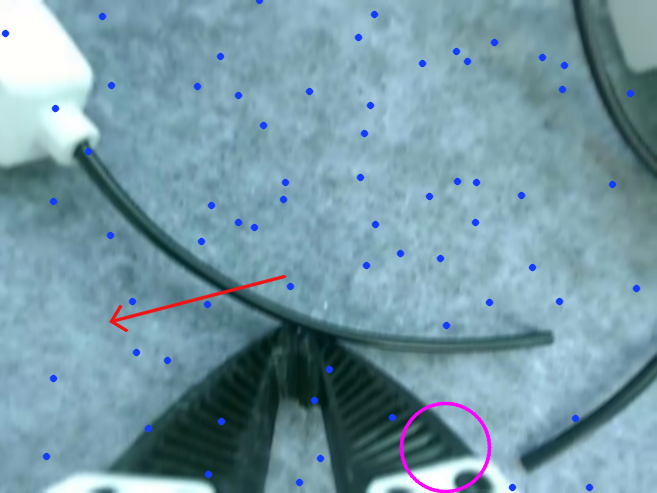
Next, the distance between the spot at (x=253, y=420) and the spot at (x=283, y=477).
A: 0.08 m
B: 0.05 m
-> B
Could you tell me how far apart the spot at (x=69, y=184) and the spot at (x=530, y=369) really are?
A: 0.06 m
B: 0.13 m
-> B
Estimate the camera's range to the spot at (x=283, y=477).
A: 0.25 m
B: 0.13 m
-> B
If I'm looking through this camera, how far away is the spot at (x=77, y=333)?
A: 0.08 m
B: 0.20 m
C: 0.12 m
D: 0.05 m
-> C
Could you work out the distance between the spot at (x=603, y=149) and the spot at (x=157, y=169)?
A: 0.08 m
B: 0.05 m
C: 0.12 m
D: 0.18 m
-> C
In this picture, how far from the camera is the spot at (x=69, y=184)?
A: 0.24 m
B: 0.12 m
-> B
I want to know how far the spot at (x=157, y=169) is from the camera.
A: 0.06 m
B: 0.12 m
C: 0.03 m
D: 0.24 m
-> B
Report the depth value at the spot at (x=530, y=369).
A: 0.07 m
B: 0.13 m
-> B
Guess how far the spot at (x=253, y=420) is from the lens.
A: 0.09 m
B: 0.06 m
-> A
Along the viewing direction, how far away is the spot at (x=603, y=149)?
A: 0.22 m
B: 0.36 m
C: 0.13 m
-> C
